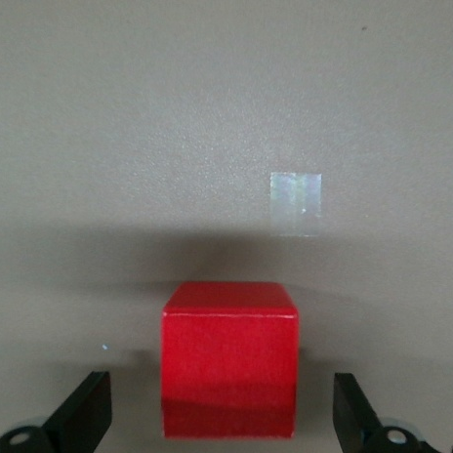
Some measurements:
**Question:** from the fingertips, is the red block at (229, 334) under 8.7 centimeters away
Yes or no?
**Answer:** Yes

